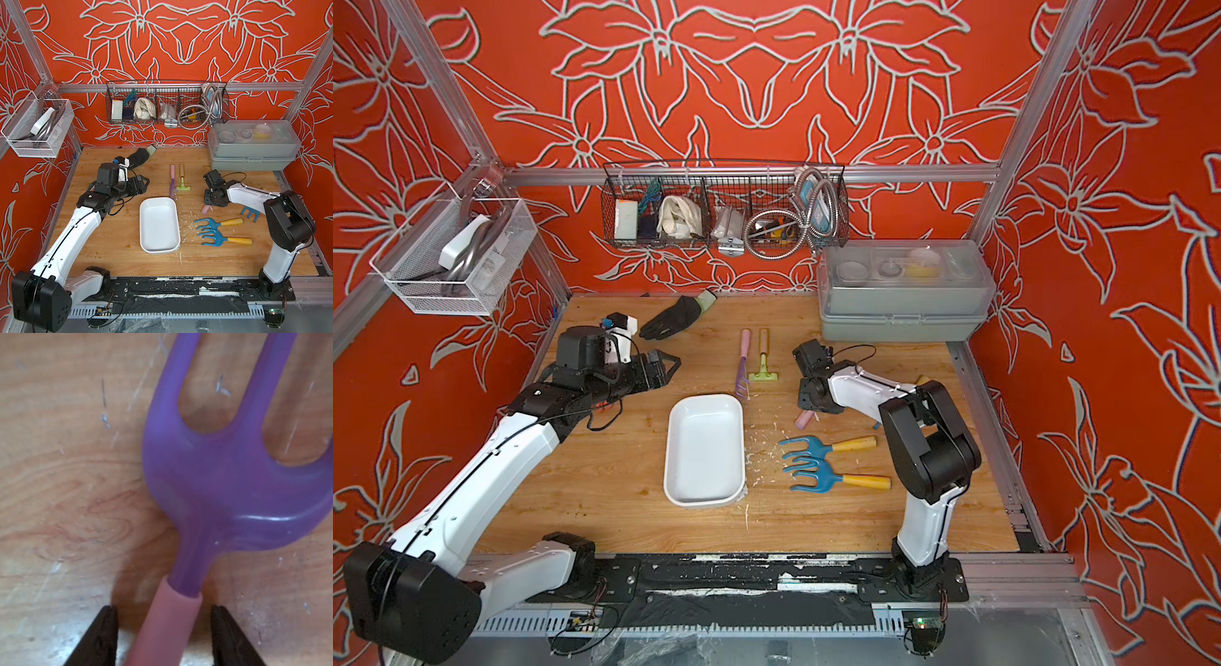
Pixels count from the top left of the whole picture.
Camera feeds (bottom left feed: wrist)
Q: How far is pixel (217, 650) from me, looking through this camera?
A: roughly 0.084 metres
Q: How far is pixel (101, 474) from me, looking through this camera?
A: roughly 0.097 metres
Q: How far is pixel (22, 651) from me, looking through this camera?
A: roughly 0.104 metres
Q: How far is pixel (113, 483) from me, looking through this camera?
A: roughly 0.097 metres
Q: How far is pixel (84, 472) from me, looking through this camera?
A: roughly 0.098 metres
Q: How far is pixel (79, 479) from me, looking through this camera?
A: roughly 0.098 metres
